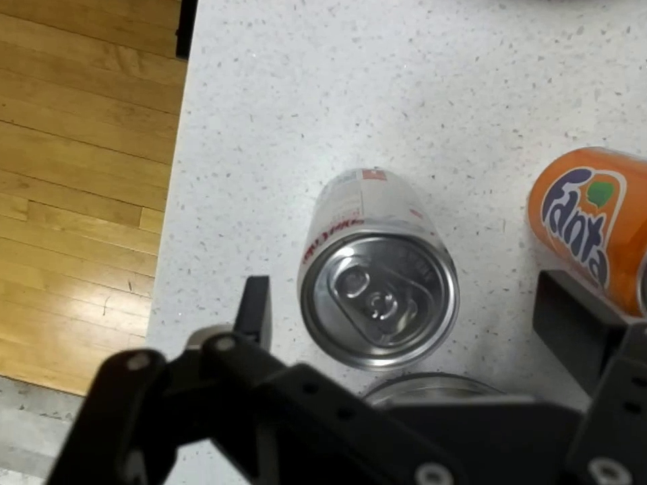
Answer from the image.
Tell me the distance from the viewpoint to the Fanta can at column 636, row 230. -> ~16.5 centimetres
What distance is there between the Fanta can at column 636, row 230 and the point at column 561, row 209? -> ~5.2 centimetres
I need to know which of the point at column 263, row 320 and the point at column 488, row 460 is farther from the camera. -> the point at column 263, row 320
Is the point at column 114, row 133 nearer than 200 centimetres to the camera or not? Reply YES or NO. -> YES
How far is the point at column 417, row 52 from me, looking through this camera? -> ~23.9 centimetres
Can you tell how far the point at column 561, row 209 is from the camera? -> ~21.6 centimetres
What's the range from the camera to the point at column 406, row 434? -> ~7.8 centimetres
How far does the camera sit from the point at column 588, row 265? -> ~19.5 centimetres
